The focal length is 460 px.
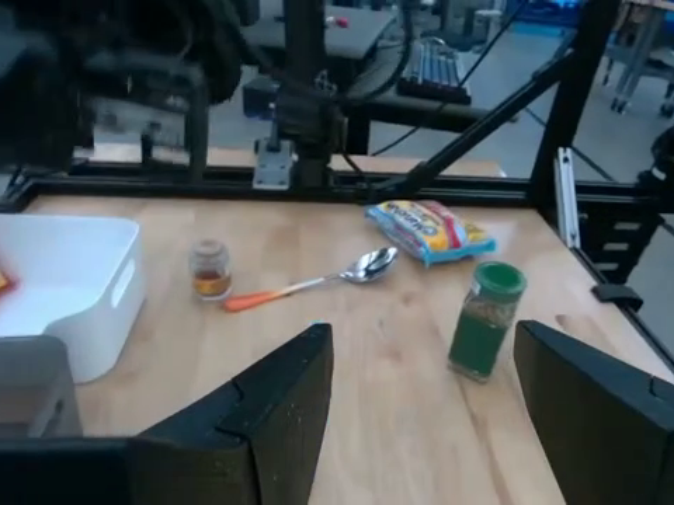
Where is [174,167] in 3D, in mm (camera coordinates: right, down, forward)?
(-79, -41, 230)

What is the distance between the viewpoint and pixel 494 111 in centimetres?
62.5

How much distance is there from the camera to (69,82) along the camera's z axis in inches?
8.39

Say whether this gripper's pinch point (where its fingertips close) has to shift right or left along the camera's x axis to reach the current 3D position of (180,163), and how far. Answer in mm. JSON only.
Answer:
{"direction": "left", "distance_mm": 95}

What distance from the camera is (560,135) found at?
637mm

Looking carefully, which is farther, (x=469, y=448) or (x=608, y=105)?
(x=608, y=105)

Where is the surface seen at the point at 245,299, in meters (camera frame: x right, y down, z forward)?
(-0.094, 0.049, 0.482)

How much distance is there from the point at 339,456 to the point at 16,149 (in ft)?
0.92

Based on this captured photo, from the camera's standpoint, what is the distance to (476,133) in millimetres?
629

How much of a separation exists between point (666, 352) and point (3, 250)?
26.58 inches

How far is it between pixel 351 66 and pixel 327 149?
0.33 meters

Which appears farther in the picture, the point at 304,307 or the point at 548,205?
the point at 548,205

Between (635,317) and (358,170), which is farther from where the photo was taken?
(358,170)

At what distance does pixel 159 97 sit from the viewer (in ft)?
0.70

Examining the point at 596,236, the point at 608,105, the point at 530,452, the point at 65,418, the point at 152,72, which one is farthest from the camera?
the point at 608,105

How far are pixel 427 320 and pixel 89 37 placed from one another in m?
0.37

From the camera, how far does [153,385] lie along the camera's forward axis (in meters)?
0.40

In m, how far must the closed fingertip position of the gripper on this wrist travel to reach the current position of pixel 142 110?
0.18

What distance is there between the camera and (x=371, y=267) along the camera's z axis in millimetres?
519

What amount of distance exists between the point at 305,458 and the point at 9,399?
37.6 cm

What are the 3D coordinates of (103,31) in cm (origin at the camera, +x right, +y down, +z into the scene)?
(-10.7, -10.2, 22.0)

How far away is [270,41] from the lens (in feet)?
3.02

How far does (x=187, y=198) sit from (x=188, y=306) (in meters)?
0.23

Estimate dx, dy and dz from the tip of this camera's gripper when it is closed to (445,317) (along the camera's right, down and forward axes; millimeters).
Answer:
(97, 50, 373)

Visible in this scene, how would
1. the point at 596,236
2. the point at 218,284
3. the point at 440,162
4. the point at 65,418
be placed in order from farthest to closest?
1. the point at 596,236
2. the point at 440,162
3. the point at 218,284
4. the point at 65,418

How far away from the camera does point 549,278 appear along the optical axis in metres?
0.55

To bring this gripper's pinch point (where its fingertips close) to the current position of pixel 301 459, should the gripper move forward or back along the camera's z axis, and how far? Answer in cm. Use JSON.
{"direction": "back", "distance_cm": 2.8}
